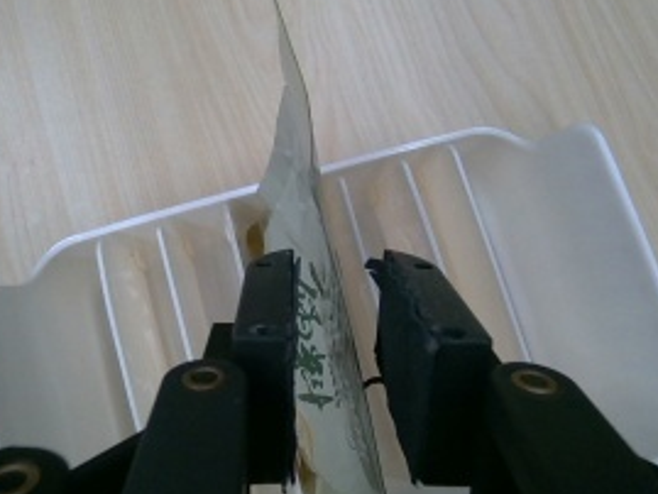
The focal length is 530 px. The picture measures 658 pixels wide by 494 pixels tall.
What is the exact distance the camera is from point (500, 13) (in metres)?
0.314

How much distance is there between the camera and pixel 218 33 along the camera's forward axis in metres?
0.294

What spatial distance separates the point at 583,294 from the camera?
235 mm

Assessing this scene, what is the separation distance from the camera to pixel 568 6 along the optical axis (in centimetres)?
32.0

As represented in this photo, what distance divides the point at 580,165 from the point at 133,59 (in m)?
0.230

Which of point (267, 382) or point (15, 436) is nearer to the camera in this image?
point (267, 382)

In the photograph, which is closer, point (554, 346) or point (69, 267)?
point (69, 267)

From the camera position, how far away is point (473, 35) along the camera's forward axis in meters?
0.310

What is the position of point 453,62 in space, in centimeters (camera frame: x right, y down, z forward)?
(6.9, -10.4, 30.7)

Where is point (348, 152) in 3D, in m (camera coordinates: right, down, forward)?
(0.010, -0.051, 0.292)

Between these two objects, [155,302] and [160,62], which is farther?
[160,62]

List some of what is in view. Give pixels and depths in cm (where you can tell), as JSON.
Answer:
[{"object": "packet", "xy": [299, 182]}, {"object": "tray", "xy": [600, 265], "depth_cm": 22.0}]

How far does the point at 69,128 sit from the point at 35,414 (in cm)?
15.7

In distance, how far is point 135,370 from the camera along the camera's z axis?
257 mm

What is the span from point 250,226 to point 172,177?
5.5 centimetres

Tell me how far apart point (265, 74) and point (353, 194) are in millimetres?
84

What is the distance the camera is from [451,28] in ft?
1.016

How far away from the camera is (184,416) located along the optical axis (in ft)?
0.204
